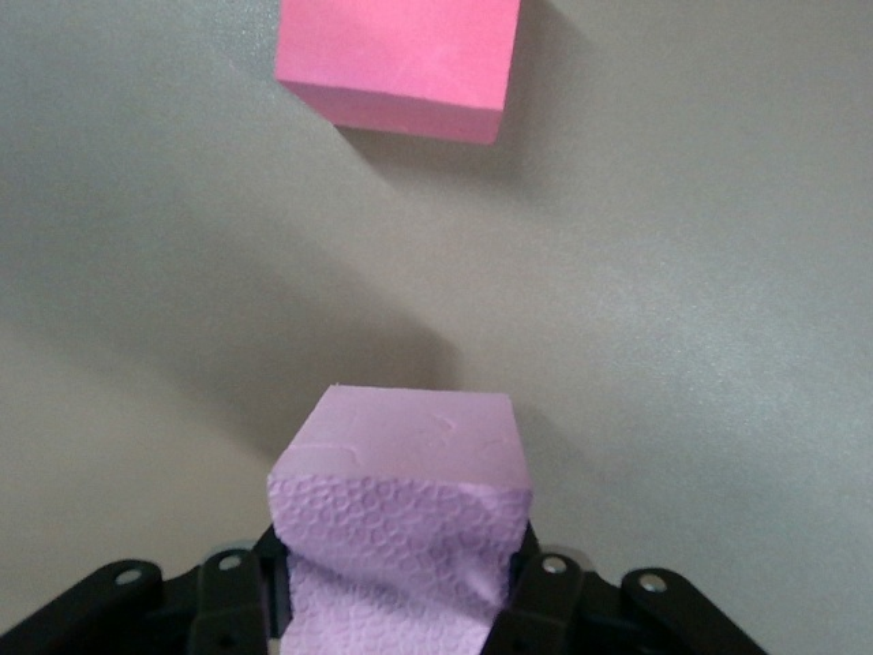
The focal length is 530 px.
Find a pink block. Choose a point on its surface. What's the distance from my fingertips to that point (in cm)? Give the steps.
Where the fingertips would meet: at (407, 533), depth: about 16.4 cm
Pink block: at (407, 67), depth: about 13.3 cm
Ahead = object depth - fingertip depth = 13.3 - 16.4 = -3.1 cm
Right of the fingertips: about 0.2 cm
Down from the fingertips: about -12.9 cm
Straight-line distance = sqrt(ahead^2 + right^2 + down^2) = sqrt((-3.1)^2 + 0.2^2 + (-12.9)^2) = 13.3 cm
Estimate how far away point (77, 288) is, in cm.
21.0
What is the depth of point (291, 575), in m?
0.125
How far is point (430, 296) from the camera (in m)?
0.205
